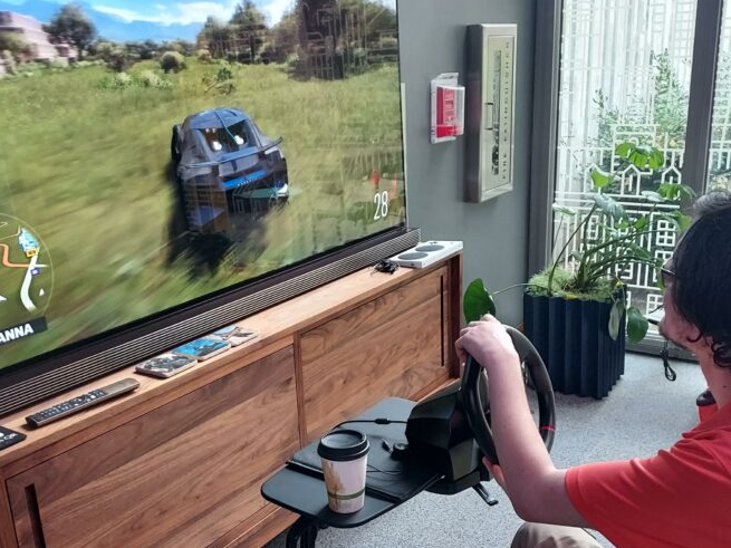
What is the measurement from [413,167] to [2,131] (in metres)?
1.74

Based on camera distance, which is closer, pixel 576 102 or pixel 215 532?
pixel 215 532

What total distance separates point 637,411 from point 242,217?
1915 millimetres

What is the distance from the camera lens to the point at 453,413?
4.01ft

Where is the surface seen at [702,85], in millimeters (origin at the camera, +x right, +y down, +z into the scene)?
(1452, -808, 3486)

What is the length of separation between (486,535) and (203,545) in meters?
0.89

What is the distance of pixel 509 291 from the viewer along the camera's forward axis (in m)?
3.86

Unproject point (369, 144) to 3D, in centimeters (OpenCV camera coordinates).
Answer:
(1, -42, 263)

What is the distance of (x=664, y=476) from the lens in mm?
1017

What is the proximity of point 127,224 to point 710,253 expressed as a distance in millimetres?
1238

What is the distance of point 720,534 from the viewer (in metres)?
0.98

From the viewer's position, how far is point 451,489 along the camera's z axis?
125 centimetres

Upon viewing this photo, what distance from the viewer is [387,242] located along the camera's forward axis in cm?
274

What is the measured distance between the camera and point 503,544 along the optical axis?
7.55 ft

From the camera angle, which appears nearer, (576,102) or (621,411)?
(621,411)

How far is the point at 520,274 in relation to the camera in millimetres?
3987

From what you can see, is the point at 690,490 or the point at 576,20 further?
the point at 576,20

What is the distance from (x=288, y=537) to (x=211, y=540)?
72cm

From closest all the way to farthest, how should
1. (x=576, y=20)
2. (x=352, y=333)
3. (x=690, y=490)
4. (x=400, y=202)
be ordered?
1. (x=690, y=490)
2. (x=352, y=333)
3. (x=400, y=202)
4. (x=576, y=20)

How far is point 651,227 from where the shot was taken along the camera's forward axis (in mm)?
3681

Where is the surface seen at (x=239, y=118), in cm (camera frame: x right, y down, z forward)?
(-33, -40, 211)

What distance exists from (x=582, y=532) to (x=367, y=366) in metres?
1.16

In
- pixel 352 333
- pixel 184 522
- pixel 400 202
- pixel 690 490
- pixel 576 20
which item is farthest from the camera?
pixel 576 20
